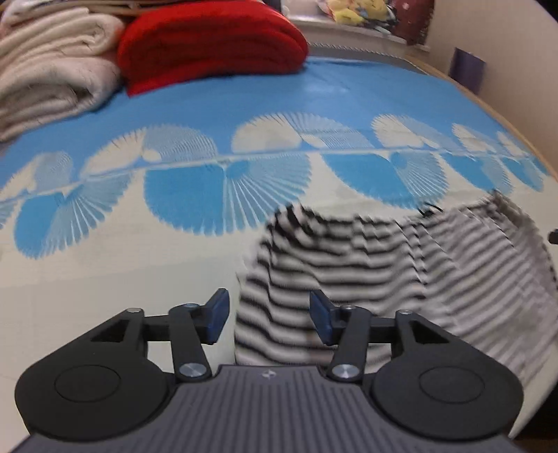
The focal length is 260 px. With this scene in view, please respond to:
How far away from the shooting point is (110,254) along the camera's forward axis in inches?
10.61

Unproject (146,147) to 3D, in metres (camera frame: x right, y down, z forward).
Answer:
(-0.225, -0.156, 0.406)

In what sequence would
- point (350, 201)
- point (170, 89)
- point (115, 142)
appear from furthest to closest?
point (170, 89)
point (115, 142)
point (350, 201)

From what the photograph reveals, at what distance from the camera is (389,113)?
1.826 ft

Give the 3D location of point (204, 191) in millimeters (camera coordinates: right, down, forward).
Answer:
(-94, -59, 344)

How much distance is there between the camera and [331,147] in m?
0.44

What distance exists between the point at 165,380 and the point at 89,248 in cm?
30.2

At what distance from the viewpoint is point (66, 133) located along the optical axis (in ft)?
1.46

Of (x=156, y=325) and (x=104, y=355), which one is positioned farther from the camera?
(x=156, y=325)

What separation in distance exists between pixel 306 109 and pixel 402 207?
0.31m

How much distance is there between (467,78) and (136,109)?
1502mm

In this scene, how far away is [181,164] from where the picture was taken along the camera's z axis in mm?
377

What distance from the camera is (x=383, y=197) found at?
36.7 cm

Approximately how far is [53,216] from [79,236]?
88 mm

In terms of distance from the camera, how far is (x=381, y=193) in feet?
1.22

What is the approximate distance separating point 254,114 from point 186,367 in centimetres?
51.4

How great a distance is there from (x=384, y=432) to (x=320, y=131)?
497 mm

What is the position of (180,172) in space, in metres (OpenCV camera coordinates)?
(-0.140, -0.093, 0.365)

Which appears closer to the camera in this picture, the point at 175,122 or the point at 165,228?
the point at 165,228

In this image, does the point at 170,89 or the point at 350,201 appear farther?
the point at 170,89

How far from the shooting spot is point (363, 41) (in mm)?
973

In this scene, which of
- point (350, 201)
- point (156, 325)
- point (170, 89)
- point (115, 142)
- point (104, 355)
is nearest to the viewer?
point (104, 355)

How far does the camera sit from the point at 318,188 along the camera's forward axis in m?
0.37
